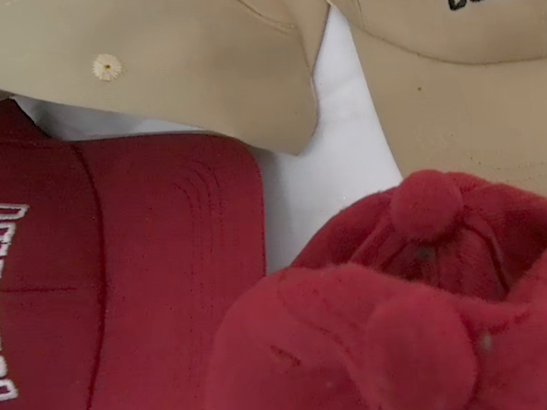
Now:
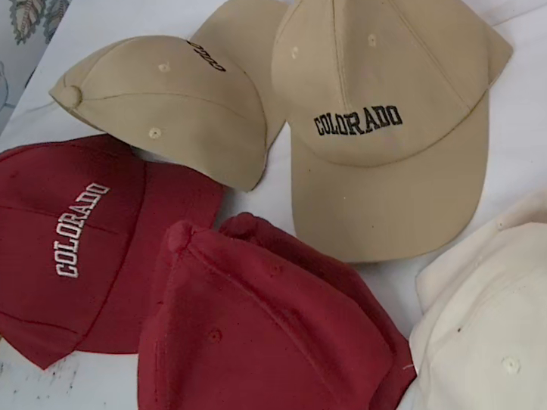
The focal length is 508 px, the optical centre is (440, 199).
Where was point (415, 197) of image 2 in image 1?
out of view
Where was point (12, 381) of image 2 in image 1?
out of view
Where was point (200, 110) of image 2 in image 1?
[190, 3]
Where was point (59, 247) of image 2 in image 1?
out of view
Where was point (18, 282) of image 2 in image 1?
out of view
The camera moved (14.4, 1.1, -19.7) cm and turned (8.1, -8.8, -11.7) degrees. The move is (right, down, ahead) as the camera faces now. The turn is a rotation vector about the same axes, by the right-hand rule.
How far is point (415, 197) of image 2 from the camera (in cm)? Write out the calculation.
Match in image 1: out of view, so can't triangulate
Estimated depth ≈ 39.1 cm
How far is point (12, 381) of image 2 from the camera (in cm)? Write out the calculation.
Match in image 1: out of view, so can't triangulate
Estimated depth ≈ 46.5 cm
